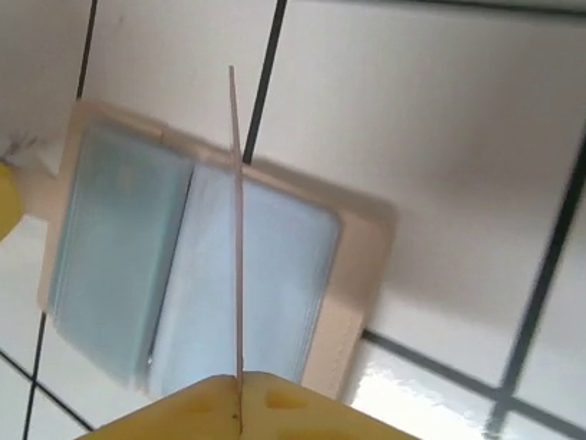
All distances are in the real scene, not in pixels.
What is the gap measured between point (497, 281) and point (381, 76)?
0.218 feet

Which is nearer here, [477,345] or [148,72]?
[477,345]

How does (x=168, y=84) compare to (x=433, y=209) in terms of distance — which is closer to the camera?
(x=433, y=209)

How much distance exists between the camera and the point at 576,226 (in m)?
0.15

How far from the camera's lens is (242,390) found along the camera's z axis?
83mm

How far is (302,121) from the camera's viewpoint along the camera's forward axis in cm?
18.6

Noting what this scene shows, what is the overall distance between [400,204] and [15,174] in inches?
8.01

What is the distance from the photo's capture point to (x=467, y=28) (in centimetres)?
15.8

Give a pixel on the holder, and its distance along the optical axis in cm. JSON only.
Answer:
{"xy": [358, 262], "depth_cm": 17.7}

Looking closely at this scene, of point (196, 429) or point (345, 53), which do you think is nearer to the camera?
point (196, 429)

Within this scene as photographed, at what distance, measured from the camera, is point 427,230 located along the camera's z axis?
16.7 centimetres

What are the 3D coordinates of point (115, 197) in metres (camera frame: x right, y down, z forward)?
(-0.073, -0.009, 0.227)

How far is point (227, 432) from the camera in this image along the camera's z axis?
0.07 metres

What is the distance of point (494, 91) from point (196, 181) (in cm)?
10.2

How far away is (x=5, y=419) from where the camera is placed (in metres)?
0.29

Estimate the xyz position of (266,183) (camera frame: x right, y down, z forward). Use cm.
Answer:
(-0.9, -1.3, 19.3)

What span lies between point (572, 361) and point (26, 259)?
0.24 m

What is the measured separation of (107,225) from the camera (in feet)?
0.76
